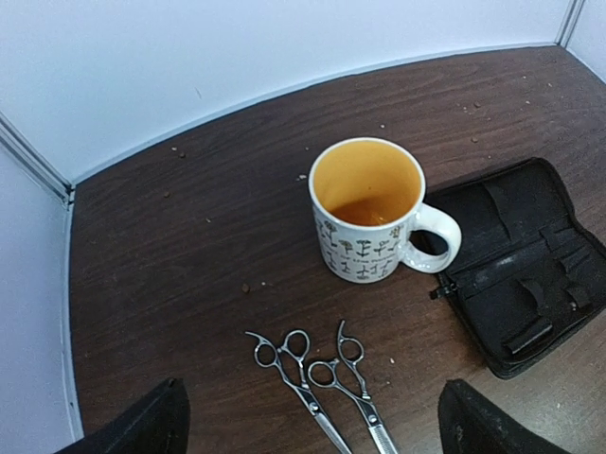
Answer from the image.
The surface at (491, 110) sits 422 mm from the camera.
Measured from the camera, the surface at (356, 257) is 257 mm away.
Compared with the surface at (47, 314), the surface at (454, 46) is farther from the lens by 181 mm.
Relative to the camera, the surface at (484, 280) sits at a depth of 299 mm.
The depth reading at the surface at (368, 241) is 229 mm.
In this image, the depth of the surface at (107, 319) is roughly 328 mm.
